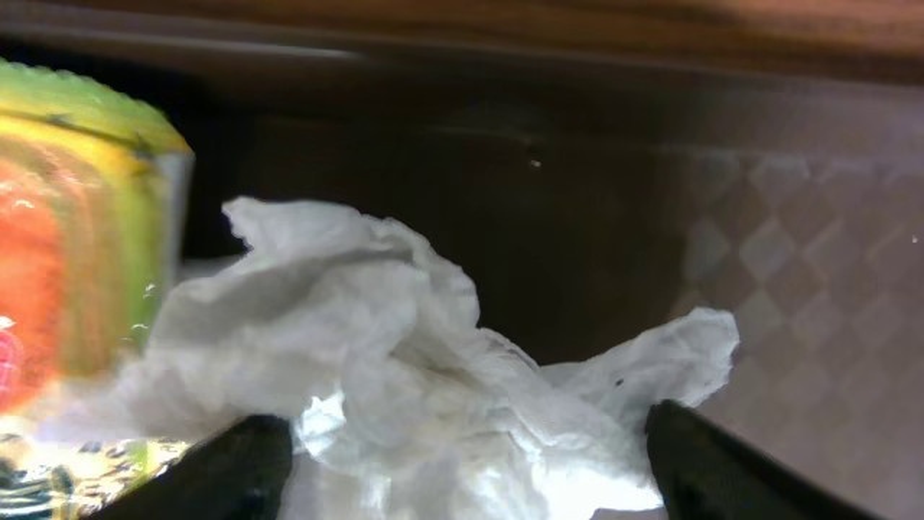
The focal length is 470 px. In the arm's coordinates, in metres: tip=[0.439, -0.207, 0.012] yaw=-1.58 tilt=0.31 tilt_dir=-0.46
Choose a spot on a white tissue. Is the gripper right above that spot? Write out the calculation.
White tissue: pixel (325, 337)
Where the gripper would land: (461, 427)
Offset right in the picture ≈ -0.026 m
Offset up in the picture ≈ 0.020 m
Picture right, in the arm's axes = (cos(yaw), sin(yaw)) = (cos(-1.58), sin(-1.58)) = (-0.009, -1.000)
Picture up, in the arm's axes = (-sin(yaw), cos(yaw)) = (1.000, -0.009)
Move = offset right * picture right + offset up * picture up = -0.026 * (-0.009, -1.000) + 0.020 * (1.000, -0.009) = (0.020, 0.026) m
Target = tip + move = (0.439, -0.207) + (0.020, 0.026) = (0.459, -0.181) m
Distance to move = sqrt(0.020^2 + 0.026^2) = 0.033 m
Lined up (within 0.02 m)? 0.033 >= 0.02, so no
